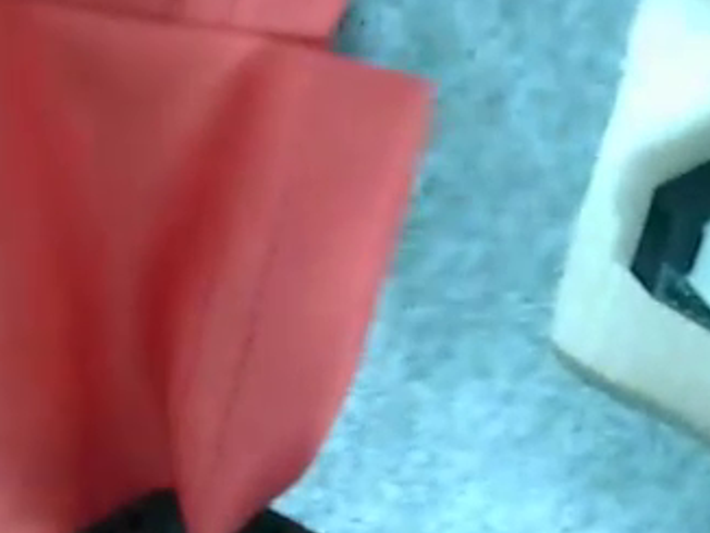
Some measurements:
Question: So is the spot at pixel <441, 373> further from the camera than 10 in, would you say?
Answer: no

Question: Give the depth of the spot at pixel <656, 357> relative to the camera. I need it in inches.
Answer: 6.0 in

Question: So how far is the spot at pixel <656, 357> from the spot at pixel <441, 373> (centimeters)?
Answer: 3.3 cm

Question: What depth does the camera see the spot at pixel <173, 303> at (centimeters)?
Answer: 11.6 cm

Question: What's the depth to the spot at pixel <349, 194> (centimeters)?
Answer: 11.3 cm

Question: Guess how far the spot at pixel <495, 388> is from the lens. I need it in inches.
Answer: 5.8 in

